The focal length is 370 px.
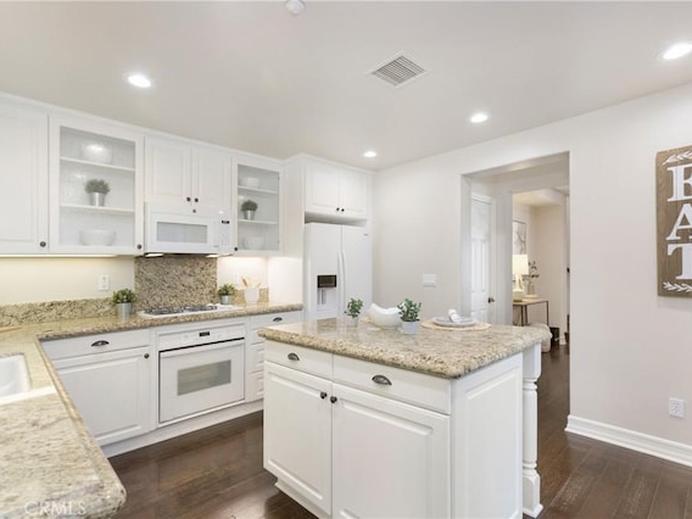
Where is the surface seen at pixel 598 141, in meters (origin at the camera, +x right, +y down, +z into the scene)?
(1.93, -0.90, 2.85)

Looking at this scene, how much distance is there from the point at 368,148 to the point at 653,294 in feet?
8.35

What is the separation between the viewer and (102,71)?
6.94ft

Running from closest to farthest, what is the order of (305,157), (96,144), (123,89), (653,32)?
(653,32) < (123,89) < (96,144) < (305,157)

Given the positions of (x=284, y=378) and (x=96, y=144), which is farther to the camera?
(x=96, y=144)

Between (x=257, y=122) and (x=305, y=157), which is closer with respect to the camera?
(x=257, y=122)

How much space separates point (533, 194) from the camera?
597 centimetres

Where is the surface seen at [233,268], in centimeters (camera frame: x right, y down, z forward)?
(-121, 10, 388)

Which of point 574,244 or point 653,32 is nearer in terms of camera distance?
point 653,32

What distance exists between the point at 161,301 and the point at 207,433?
1.25m

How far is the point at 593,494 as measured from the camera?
2.16 metres

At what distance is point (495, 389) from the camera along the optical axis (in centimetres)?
162

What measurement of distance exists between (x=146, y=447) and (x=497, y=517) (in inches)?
95.7

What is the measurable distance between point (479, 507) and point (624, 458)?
5.75 feet

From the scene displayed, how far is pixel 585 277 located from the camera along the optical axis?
9.53ft

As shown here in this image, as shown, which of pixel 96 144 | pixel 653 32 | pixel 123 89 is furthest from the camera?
pixel 96 144

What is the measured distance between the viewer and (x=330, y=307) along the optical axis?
12.8ft

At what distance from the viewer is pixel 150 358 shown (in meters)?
2.72

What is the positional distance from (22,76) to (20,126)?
43 centimetres

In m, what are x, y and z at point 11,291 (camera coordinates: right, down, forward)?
(-2.47, 0.24, 2.63)

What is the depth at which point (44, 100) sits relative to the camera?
246cm

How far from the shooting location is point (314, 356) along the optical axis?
1.87m

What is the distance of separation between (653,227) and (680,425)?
134 cm
